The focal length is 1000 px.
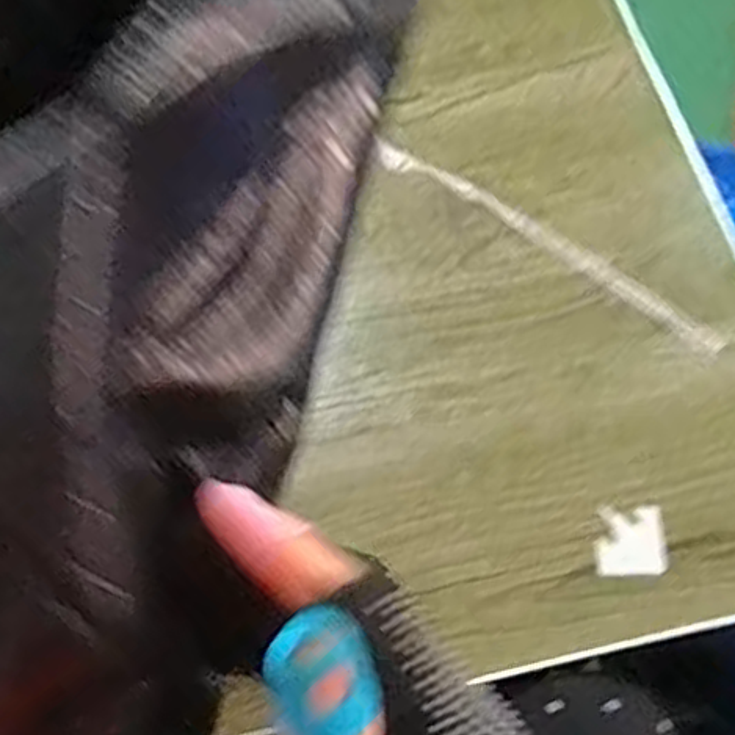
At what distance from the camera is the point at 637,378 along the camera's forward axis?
0.50m

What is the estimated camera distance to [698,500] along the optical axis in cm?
46.4

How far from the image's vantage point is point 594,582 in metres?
0.45

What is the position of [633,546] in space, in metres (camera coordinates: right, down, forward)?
(0.123, 0.082, 0.451)

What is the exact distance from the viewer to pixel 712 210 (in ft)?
1.79

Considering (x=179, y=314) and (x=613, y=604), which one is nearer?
(x=179, y=314)

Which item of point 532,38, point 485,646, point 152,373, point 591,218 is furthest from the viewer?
point 532,38

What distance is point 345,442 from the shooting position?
49.1 centimetres

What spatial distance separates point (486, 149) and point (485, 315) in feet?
0.36

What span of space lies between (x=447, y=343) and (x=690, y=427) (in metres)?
0.13

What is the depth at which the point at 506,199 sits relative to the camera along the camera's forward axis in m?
0.57

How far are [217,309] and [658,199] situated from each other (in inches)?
14.40

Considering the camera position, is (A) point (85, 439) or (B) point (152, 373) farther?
(B) point (152, 373)

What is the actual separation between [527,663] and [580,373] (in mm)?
153

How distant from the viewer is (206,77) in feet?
0.75

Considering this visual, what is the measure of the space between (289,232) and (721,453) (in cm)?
29.5

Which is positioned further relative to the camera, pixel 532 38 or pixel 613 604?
pixel 532 38

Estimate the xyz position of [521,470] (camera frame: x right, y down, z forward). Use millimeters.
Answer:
(74, 50, 478)

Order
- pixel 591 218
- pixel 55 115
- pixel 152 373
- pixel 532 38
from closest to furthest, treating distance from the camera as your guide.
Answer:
pixel 55 115
pixel 152 373
pixel 591 218
pixel 532 38

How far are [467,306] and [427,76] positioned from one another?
6.39 inches

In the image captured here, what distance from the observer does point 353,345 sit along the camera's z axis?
0.52m

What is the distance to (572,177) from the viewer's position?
57.2 cm

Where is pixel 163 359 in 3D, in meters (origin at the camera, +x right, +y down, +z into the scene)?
(-0.049, -0.001, 0.249)
